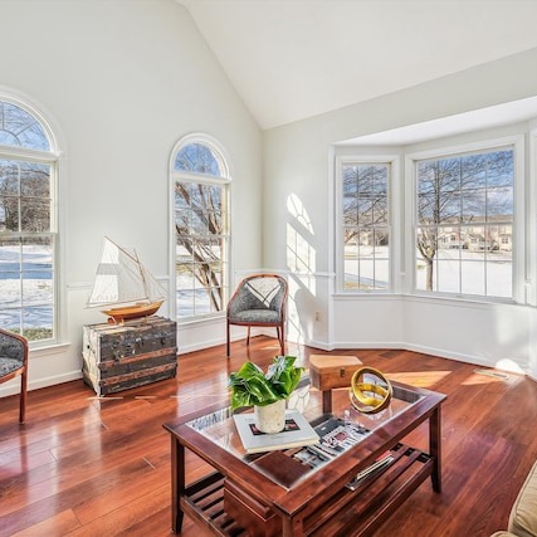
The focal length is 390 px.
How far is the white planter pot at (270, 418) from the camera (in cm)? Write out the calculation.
Edge pixels: (277, 400), (277, 433)
True span ≈ 13.4 cm
Span in the image = 433 - 400 = 33 px
Distance from the camera = focal length × true span / span in the image = 390 × 13.4 / 33 = 158.4 cm
